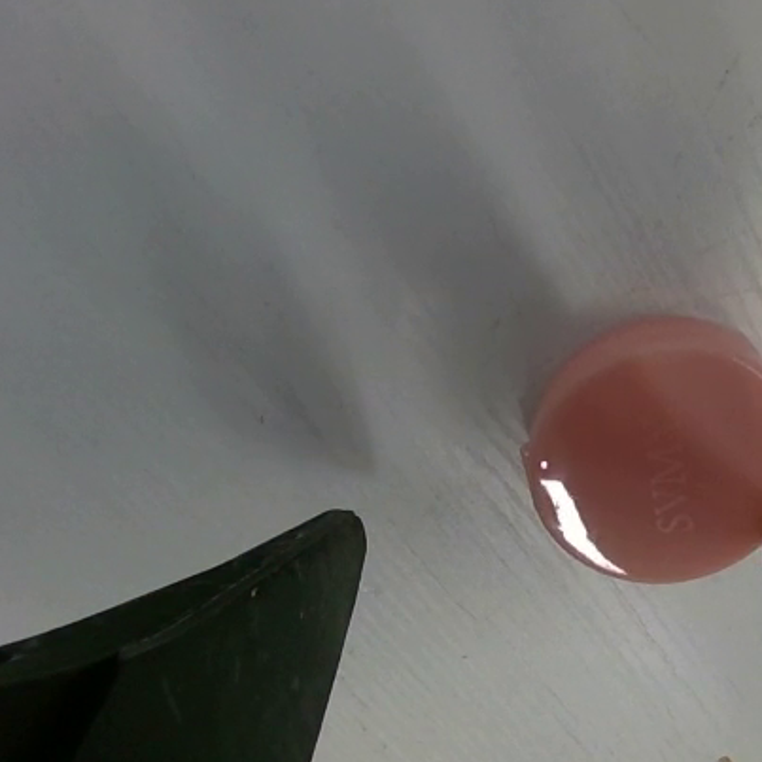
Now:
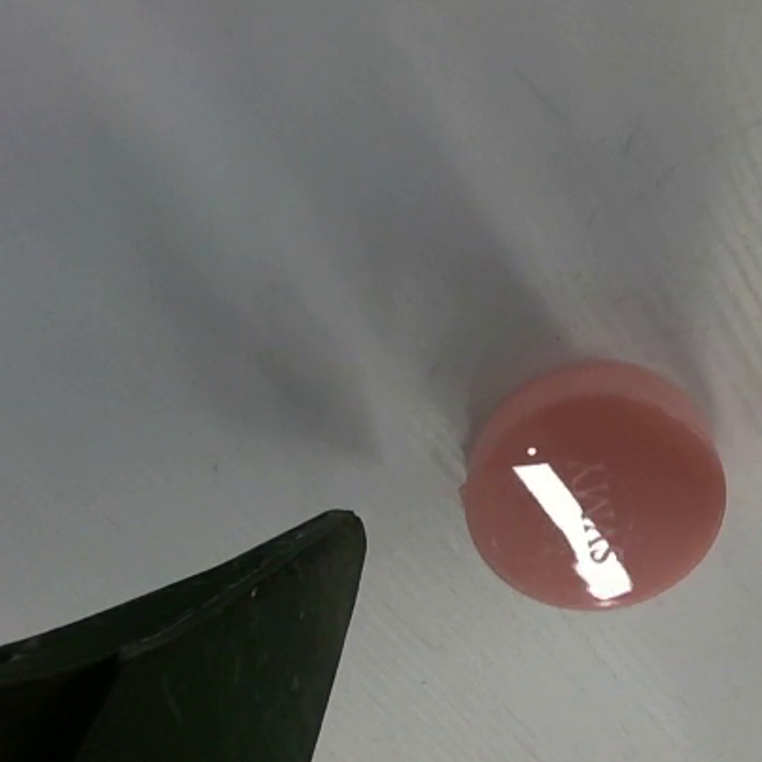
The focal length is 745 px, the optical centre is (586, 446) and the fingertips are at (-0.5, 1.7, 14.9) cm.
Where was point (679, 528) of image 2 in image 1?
[758, 494]
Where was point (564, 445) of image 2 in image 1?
[629, 406]
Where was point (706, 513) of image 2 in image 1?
out of view
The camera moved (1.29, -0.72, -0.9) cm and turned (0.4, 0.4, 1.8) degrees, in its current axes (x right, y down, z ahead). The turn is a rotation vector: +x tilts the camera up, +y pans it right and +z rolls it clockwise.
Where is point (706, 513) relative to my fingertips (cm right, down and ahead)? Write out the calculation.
Same point in image 1: out of view, so can't triangulate
Estimated depth: about 15.8 cm
Right of the camera = (x - centre x) * depth / focal length = (706 - 586) * 15.8 / 745 = 2.5 cm
Down from the camera = (y - centre y) * depth / focal length = (513 - 446) * 15.8 / 745 = 1.4 cm
From the fingertips = (right, down, depth) - fingertips = (2.5, 1.4, 15.8) - (-0.5, 1.7, 14.9) = (3.0, -0.3, 0.9) cm
Is that point where the fingertips would close? maybe
